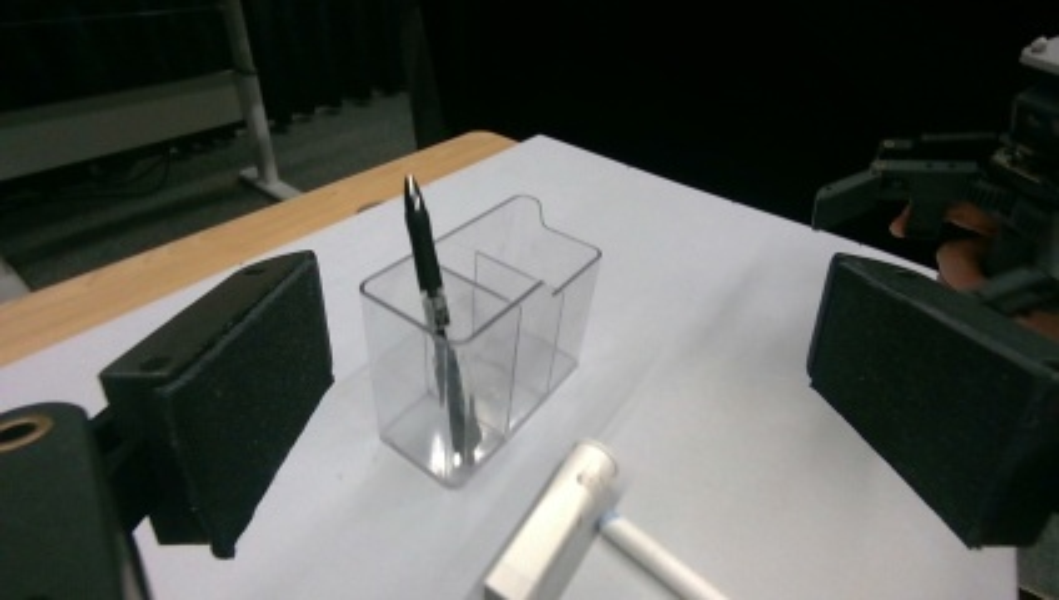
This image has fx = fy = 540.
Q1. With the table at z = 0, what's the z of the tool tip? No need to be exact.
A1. Around 18 cm

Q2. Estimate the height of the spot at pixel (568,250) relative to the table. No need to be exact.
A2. Around 8 cm

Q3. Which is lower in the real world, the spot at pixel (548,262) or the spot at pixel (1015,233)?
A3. The spot at pixel (548,262)

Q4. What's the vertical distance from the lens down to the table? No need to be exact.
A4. Around 25 cm

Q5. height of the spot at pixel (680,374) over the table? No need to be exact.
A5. Around 0 cm

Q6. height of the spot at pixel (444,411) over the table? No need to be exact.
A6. Around 6 cm

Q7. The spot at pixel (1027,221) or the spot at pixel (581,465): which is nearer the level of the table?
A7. The spot at pixel (581,465)

